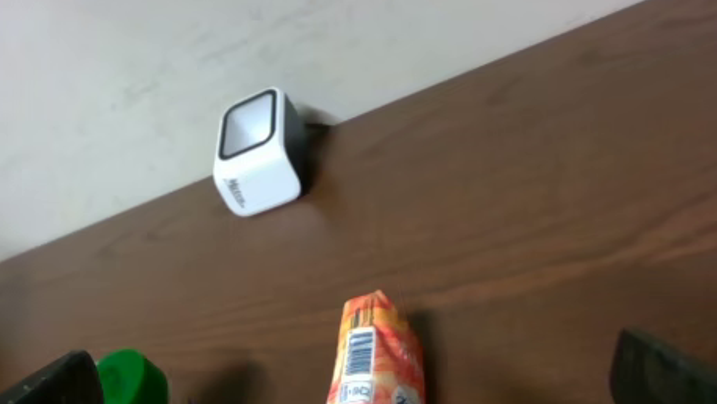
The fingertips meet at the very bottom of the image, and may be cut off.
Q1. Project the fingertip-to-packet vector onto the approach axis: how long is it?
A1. 9.9 cm

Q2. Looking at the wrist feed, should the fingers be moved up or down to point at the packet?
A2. down

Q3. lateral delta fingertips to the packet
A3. 1.4 cm right

